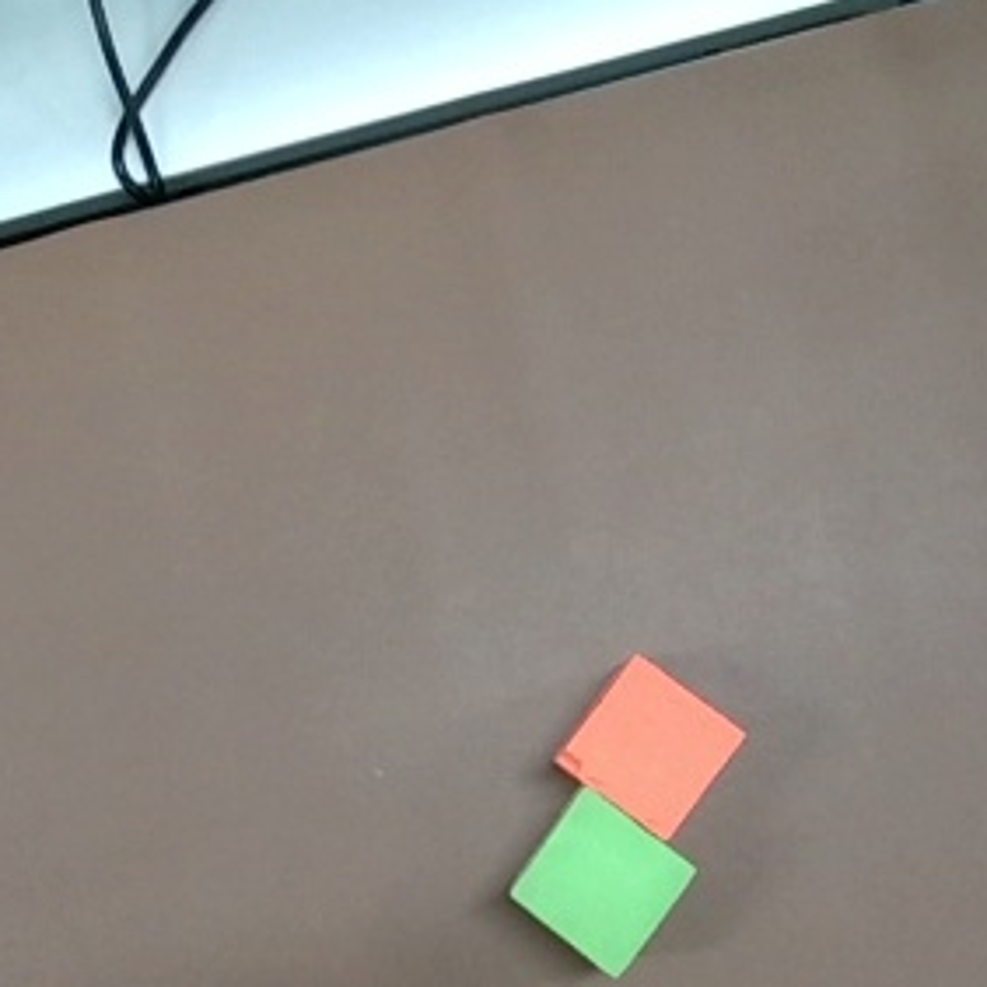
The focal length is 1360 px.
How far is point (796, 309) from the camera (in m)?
0.658
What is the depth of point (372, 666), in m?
0.660
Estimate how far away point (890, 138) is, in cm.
66.2
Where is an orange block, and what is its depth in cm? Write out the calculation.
Pixel: (652, 747)
Edges: (611, 801), (692, 691)
Apparent size = sqrt((692 - 611)^2 + (801 - 691)^2) = 137 px
True size: about 5.9 cm
Depth = focal length * true size / apparent size = 1360 * 5.9 / 137 = 58.6 cm
